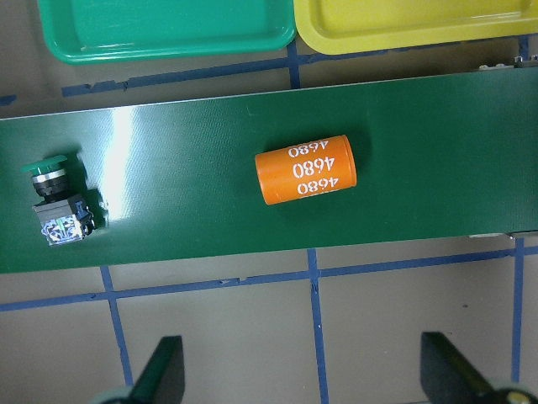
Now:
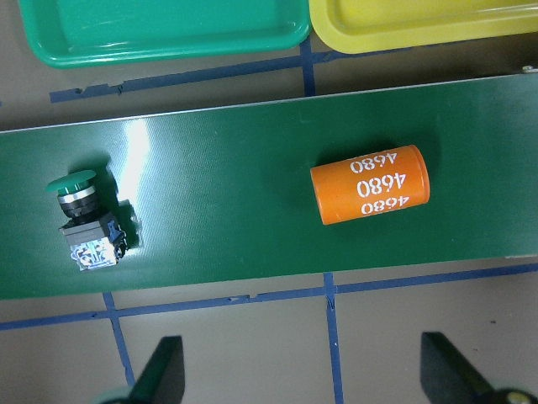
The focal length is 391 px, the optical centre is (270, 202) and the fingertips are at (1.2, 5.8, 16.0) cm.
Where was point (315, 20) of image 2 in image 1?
[300, 25]
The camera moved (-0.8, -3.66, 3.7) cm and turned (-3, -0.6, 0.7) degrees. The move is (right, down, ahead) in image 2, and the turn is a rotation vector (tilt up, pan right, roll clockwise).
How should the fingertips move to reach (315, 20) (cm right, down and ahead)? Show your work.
Match in image 1: (300, 25)
Lens distortion: small
With the camera's turn undone = (300, 25) rotated by (3, 0.6, -0.7) degrees = (303, -1)
Disparity in y = -1 - 20 = -21 px
Pixels from centre = -1 - 202 = -203 px
Depth = (focal length · move down - pixels from centre · move ahead) / disparity = (391 · (-3.66) - (-203) · 3.7) / (-21) = (-1431.06 - (-751.1)) / (-21) = -679.96 / (-21) = 32.4 cm
Right of the camera = (x - centre x) · depth / focal length = (315 - 270) · 32.4 / 391 = 3.7 cm
Down from the camera = (y - centre y) · depth / focal length = (20 - 202) · 32.4 / 391 = -15.1 cm
From the fingertips = (right, down, depth) - fingertips = (3.7, -15.1, 32.4) - (1.2, 5.8, 16.0) = (2.5, -20.9, 16.4) cm
Would the fingertips close on that exact spot? no
